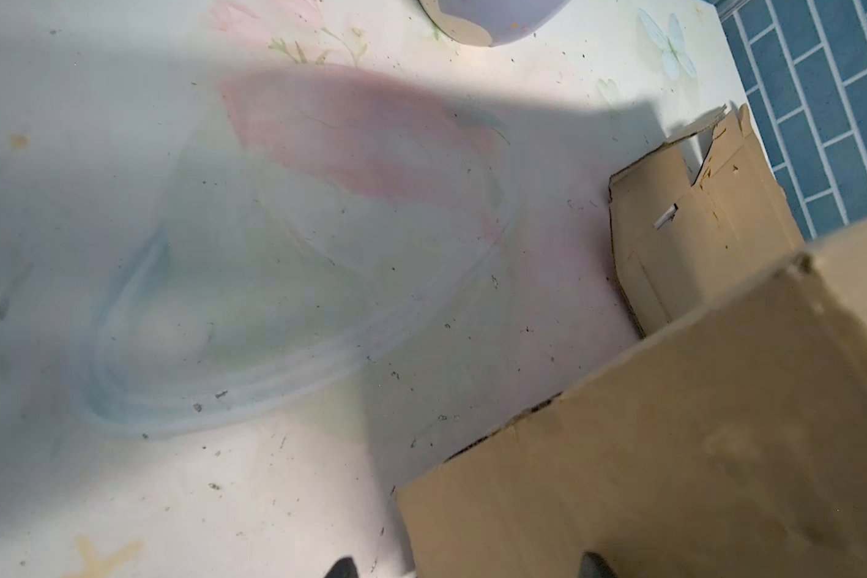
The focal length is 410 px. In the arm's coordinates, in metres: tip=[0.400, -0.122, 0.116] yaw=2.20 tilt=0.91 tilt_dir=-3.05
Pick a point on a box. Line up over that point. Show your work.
Box: pixel (854, 537)
Where the gripper would land: (324, 522)
Gap right in the image ≈ 0.021 m
Gap up in the image ≈ 0.013 m, after correcting for the viewing angle (in raw pixels, the point is below the landing spot)
Image right, in the arm's axes = (cos(yaw), sin(yaw)) = (cos(2.20), sin(2.20)) = (-0.589, 0.808)
Image up, in the arm's axes = (-sin(yaw), cos(yaw)) = (-0.808, -0.589)
Move = gap right · image right + gap up · image up = 0.021 · (-0.589, 0.808) + 0.013 · (-0.808, -0.589) = (-0.023, 0.009) m
New position = tip + move = (0.400, -0.122) + (-0.023, 0.009) = (0.377, -0.113) m
Length of the move = √((-0.023)² + 0.009²) = 0.025 m
Lined up before the move (within 0.02 m)? 0.025 ≥ 0.02, so no
